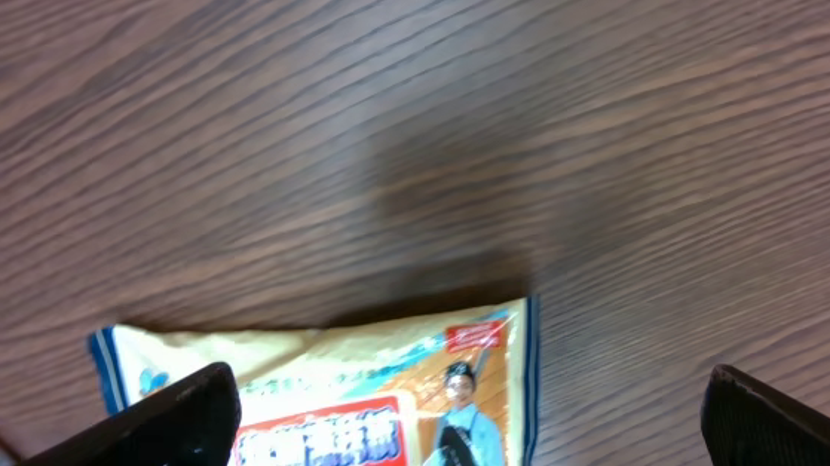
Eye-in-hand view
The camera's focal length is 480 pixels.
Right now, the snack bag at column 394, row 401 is 17 cm from the gripper tips.
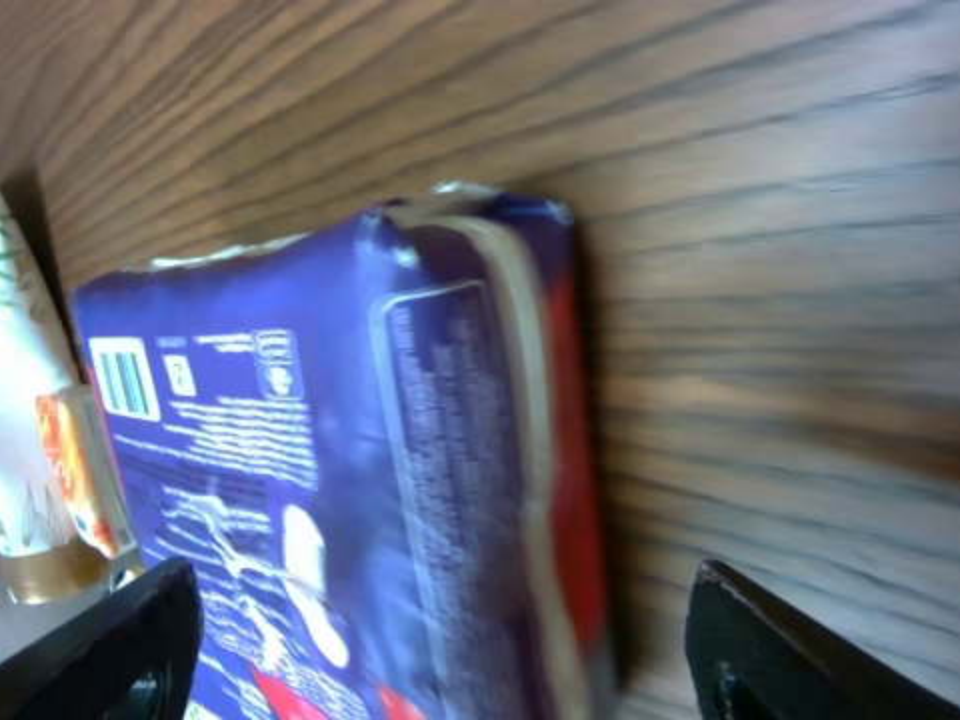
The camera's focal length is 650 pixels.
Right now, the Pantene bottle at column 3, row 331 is 29 cm from the gripper tips.
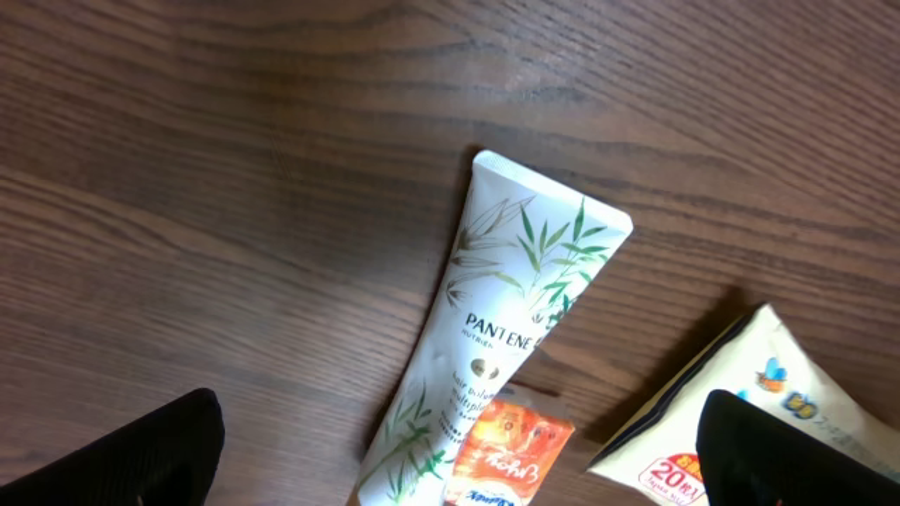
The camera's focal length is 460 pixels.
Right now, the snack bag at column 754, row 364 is 21 cm from the gripper tips.
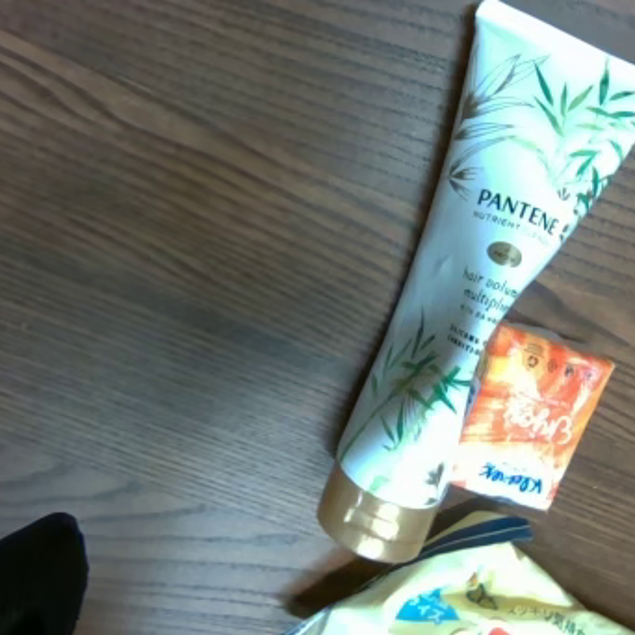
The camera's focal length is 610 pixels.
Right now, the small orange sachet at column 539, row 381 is 17 cm from the gripper tips.
